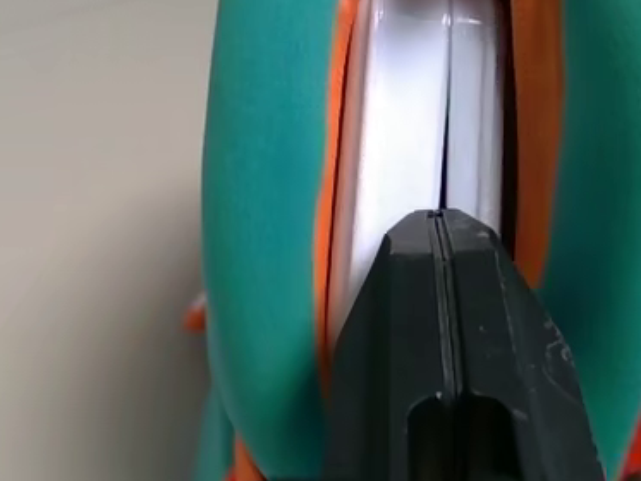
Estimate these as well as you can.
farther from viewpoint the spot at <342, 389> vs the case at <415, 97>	The case at <415, 97>
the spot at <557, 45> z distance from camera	10.9 cm
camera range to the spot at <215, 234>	11.1 cm
